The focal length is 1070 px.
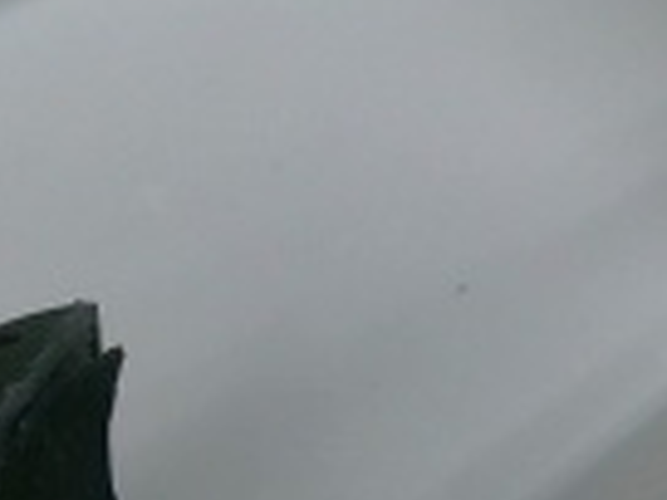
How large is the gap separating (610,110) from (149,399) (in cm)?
11.5

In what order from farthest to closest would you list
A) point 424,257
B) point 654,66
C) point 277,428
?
point 654,66 → point 424,257 → point 277,428

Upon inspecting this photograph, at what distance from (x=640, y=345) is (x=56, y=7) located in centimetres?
14.9

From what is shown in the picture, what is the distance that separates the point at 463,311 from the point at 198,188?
59 mm

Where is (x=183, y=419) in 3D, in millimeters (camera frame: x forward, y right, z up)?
(187, -26, -30)

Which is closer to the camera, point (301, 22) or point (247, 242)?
point (247, 242)

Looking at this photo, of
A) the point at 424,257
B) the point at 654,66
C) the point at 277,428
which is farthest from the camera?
the point at 654,66

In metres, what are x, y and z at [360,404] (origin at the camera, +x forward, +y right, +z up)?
(0.188, 0.005, -0.028)

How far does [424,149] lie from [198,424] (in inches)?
2.96

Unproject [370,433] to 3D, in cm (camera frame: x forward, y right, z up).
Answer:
(18.5, 0.7, -3.2)

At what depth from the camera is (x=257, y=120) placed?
22.7 cm

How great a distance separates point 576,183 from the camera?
0.216 metres

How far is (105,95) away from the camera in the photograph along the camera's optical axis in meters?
0.232

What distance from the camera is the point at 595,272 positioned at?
203 millimetres

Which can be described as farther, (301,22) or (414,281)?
(301,22)

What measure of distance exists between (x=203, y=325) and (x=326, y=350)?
2.3 cm

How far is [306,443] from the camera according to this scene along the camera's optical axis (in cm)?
18.4

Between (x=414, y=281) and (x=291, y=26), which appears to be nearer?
(x=414, y=281)

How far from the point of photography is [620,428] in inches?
7.27

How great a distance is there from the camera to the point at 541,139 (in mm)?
223

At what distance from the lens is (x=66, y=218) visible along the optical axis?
212 mm

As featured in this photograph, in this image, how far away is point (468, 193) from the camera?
215mm

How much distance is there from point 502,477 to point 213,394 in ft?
0.173
